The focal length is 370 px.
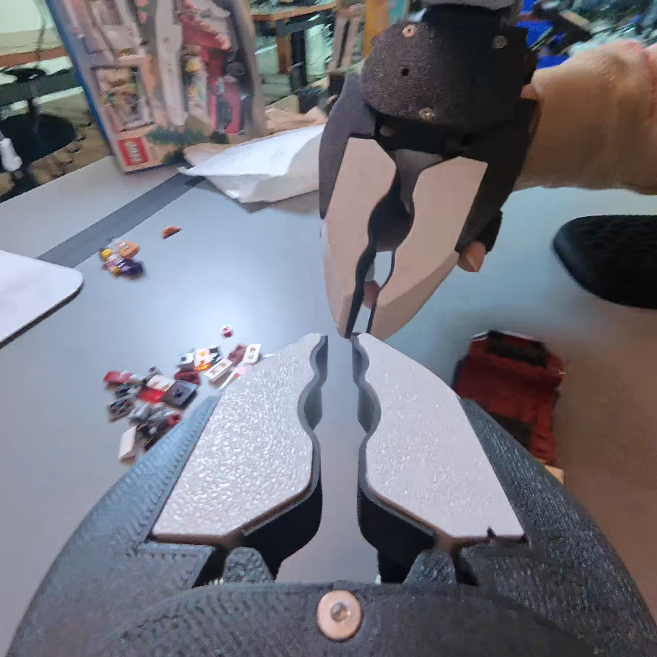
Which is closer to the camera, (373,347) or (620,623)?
(620,623)

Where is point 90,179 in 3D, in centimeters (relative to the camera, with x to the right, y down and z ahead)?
(-31.2, -19.0, 51.9)

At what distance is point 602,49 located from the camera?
0.24 m

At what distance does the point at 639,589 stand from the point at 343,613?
0.16 metres

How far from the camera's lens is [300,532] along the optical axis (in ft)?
0.23

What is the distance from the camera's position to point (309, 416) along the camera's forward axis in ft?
0.33

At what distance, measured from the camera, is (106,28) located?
1.485 feet

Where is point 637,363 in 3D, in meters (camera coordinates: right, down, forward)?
(0.207, 0.025, 0.236)

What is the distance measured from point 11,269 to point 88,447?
0.23 metres

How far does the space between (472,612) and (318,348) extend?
0.08 metres

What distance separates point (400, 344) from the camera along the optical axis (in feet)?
0.85

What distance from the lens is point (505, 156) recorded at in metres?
0.16

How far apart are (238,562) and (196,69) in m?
0.61

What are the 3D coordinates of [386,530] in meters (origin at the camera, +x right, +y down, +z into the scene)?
(0.011, 0.039, 0.067)

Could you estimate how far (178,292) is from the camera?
0.32 metres

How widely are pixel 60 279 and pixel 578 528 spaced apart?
39.1 cm

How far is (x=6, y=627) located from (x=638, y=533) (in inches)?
10.89

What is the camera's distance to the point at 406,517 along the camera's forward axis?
6.3 cm

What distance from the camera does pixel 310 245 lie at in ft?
1.21

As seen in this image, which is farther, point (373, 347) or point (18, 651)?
point (373, 347)
